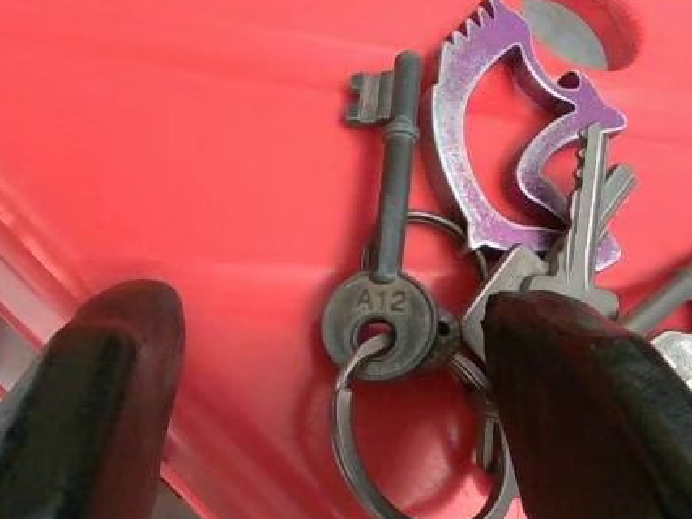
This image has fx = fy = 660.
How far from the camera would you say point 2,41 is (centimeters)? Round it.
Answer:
11
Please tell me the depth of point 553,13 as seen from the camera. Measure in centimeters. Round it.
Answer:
16
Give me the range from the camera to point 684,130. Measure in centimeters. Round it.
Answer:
15
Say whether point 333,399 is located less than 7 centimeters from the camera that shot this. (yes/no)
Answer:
no
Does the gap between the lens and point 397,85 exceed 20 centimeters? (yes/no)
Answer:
no
